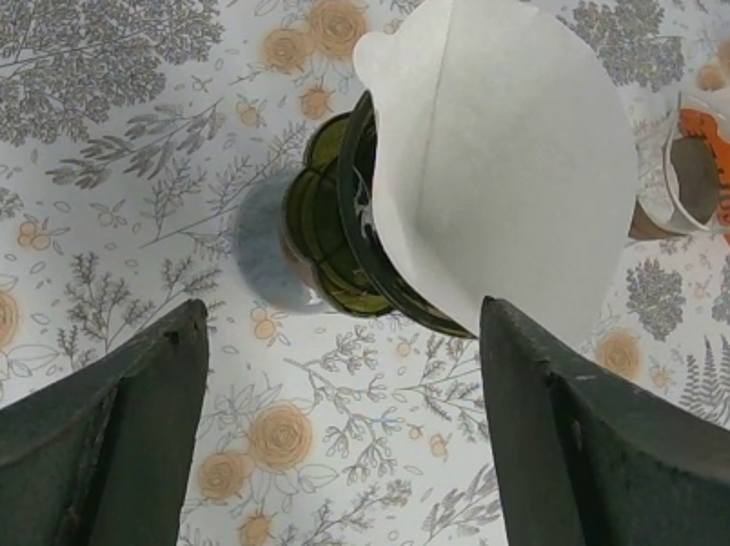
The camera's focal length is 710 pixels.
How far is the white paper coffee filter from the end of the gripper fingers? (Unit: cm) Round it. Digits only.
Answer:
10
